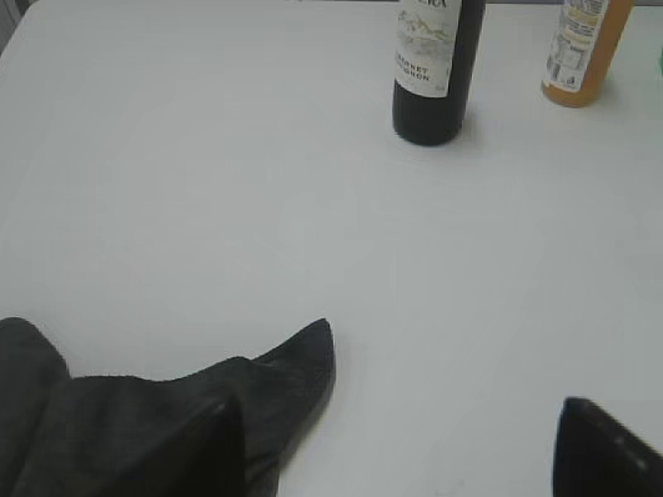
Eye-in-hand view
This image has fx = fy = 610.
Were the dark cloth located at (130, 487) exchanged with an item placed at the very middle of the picture, in which direction, left or right, would the dark cloth located at (130, 487) be carried?
Right

Suppose a sheet of paper hides the photo's right half. Would most of the dark cloth located at (130, 487) be hidden?
No

